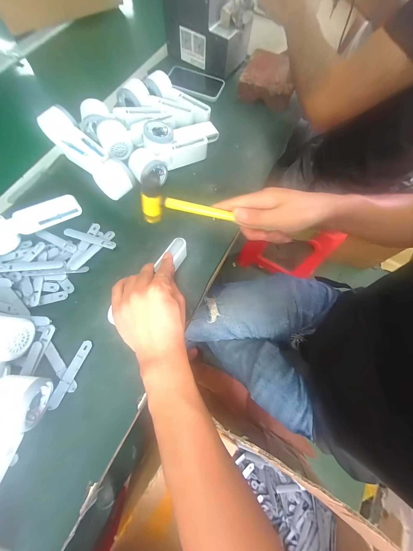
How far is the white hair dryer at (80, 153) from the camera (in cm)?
39.0
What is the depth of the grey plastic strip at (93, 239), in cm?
35.6
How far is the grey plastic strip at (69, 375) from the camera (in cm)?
29.2
